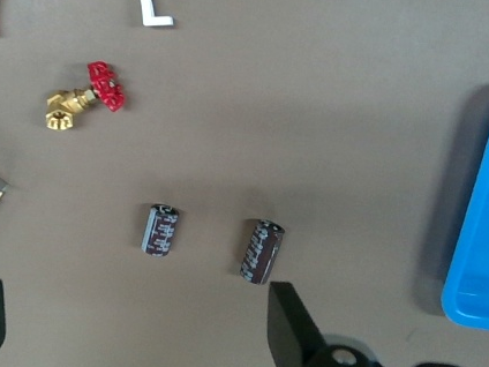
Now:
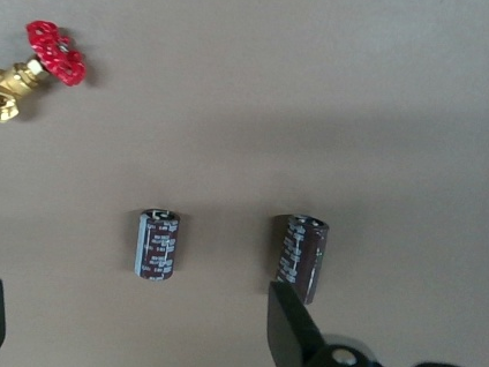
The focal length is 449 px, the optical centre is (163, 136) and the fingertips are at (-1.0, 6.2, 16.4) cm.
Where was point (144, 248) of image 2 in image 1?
[151, 232]
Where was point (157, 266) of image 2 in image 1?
[159, 246]
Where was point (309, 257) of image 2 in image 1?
[268, 252]
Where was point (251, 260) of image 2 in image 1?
[226, 248]
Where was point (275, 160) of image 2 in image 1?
[252, 178]
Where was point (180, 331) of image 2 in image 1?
[169, 295]
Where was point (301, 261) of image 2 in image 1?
[262, 253]
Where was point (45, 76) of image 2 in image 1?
[95, 101]
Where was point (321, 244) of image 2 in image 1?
[277, 243]
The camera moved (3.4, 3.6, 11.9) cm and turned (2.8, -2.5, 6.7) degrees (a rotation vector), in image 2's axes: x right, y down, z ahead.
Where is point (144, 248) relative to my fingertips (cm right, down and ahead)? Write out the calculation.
Match in image 1: (151, 232)
Lens distortion: small
Without the rotation = (151, 232) rotated by (-2.8, 2.5, -6.7) degrees = (183, 255)
Shift in x = 183 − 144 = 39 px
Pixels from centre = 183 − 163 = 20 px
Depth = (focal length × move right − pixels from centre × move ahead) / shift = (449 × 3.4 − 20 × 11.9) / 39 = (1526.6 − 238) / 39 = 1288.6 / 39 = 33.0 cm
Right of the camera = (x − centre x) × depth / focal length = (144 − 163) × 33.0 / 449 = -1.4 cm
Down from the camera = (y − centre y) × depth / focal length = (248 − 136) × 33.0 / 449 = 8.2 cm
From the fingertips = (right, down, depth) − fingertips = (-1.4, 8.2, 33.0) − (-1.0, 6.2, 16.4) = (-0.4, 2.0, 16.6) cm
Would closing now pinch that exact spot? no
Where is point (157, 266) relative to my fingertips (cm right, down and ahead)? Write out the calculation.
Match in image 1: (159, 246)
Lens distortion: small
Without the rotation = (159, 246) rotated by (-2.8, 2.5, -6.7) degrees = (193, 268)
Shift in x = 193 − 157 = 36 px
Pixels from centre = 193 − 163 = 30 px
Depth = (focal length × move right − pixels from centre × move ahead) / shift = (449 × 3.4 − 30 × 11.9) / 36 = (1526.6 − 357) / 36 = 1169.6 / 36 = 32.5 cm
Right of the camera = (x − centre x) × depth / focal length = (157 − 163) × 32.5 / 449 = -0.4 cm
Down from the camera = (y − centre y) × depth / focal length = (266 − 136) × 32.5 / 449 = 9.4 cm
From the fingertips = (right, down, depth) − fingertips = (-0.4, 9.4, 32.5) − (-1.0, 6.2, 16.4) = (0.6, 3.2, 16.1) cm
Would closing now pinch that exact spot? no
